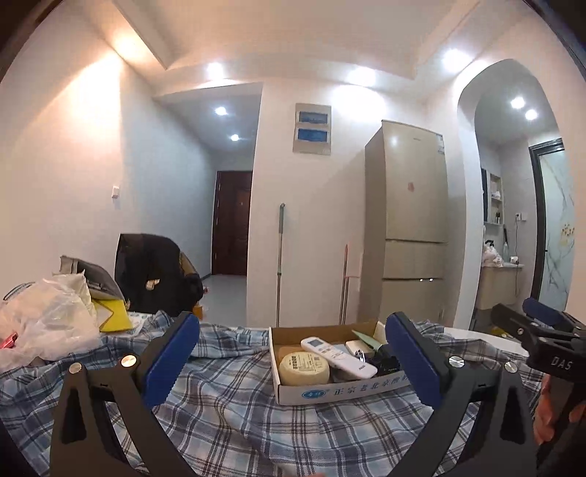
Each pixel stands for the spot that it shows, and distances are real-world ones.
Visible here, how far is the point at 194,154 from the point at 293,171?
7.508ft

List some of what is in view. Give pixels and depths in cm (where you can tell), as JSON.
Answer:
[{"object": "plastic bag", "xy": [48, 323]}, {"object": "cardboard box", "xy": [293, 394], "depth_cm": 24.7}, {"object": "checked cloth", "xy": [256, 414], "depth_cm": 22.7}]

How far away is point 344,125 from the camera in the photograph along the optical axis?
176.3 cm

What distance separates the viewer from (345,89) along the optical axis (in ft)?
5.709

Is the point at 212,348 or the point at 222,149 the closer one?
the point at 212,348

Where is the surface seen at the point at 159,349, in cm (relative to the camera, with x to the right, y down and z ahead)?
(-5.4, 4.1, 7.3)

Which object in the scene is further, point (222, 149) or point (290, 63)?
point (222, 149)

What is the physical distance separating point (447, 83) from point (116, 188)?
320.1 centimetres

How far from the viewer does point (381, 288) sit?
4.440 feet

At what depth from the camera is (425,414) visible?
0.204 m

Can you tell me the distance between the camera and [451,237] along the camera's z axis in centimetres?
156.6

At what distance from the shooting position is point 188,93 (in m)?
1.792

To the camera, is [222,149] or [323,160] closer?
[323,160]

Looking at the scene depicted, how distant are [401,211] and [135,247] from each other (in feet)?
5.759

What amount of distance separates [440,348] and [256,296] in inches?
63.38

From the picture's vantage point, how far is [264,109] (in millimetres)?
1757

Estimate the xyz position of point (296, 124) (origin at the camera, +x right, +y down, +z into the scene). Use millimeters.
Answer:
(33, -1071, 1763)

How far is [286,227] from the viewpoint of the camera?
71.13 inches
